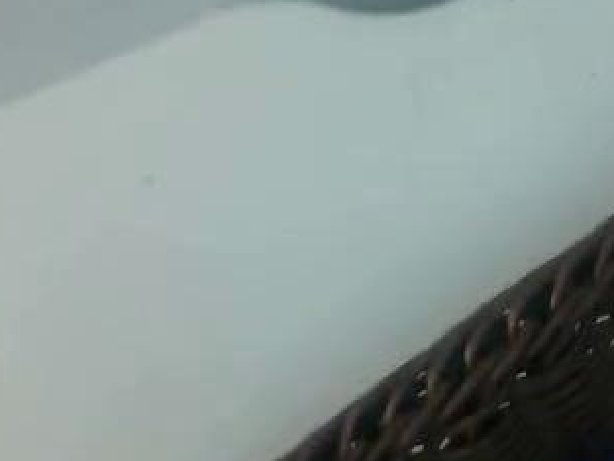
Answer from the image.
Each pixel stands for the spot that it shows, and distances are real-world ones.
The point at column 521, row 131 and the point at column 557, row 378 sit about 105 mm from each other.
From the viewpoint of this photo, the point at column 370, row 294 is 356 mm away.
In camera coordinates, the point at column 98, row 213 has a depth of 386 mm.
